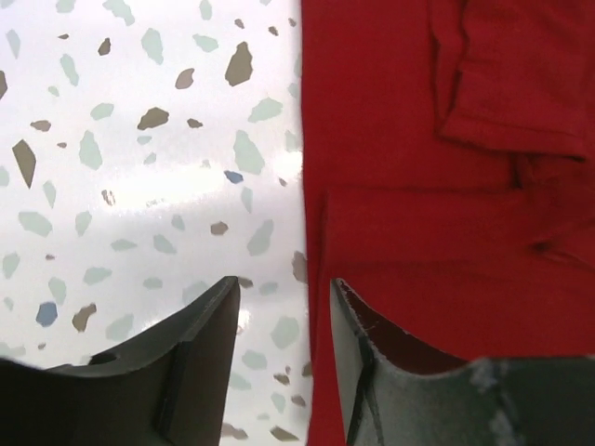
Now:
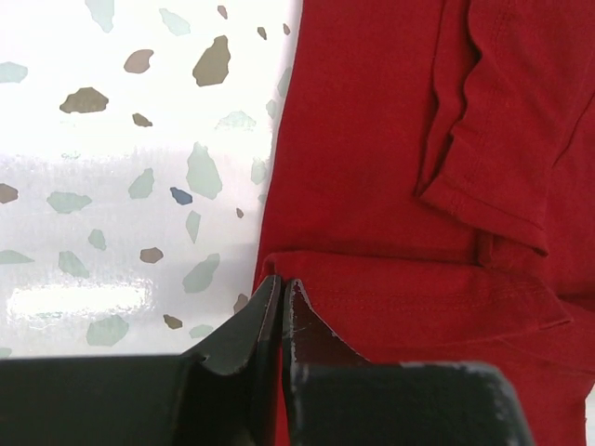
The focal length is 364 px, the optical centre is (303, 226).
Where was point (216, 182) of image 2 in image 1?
[258, 160]
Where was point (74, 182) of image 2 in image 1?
[155, 180]
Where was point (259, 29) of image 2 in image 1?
[270, 28]
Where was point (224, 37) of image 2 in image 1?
[244, 43]
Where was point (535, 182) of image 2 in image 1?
[563, 95]
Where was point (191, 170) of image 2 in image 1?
[237, 154]
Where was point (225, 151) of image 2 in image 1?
[261, 133]
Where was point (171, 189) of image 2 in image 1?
[225, 172]
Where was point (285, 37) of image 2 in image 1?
[293, 29]
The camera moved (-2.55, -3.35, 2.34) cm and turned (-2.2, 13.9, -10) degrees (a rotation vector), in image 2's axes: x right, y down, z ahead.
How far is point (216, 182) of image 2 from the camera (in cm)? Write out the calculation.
Same point in image 1: (258, 160)
Lens distortion: small
With the camera's turn undone = (258, 160) rotated by (2.2, -13.9, 10) degrees = (178, 126)
Parallax in y = 126 - 182 = -56 px
Pixels from centre = 126 - 226 = -100 px
Depth = (focal length * move down - pixels from centre * move ahead) / parallax = (364 * (-3.35) - (-100) * 2.34) / (-56) = (-1219.4 - (-234)) / (-56) = -985.4 / (-56) = 17.6 cm
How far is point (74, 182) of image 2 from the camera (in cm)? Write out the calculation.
Same point in image 1: (155, 180)
Lens distortion: small
With the camera's turn undone = (155, 180) rotated by (2.2, -13.9, 10) degrees = (51, 121)
Parallax in y = 121 - 182 = -61 px
Pixels from centre = 121 - 226 = -105 px
Depth = (focal length * move down - pixels from centre * move ahead) / parallax = (364 * (-3.35) - (-105) * 2.34) / (-61) = (-1219.4 - (-245.7)) / (-61) = -973.7 / (-61) = 16.0 cm
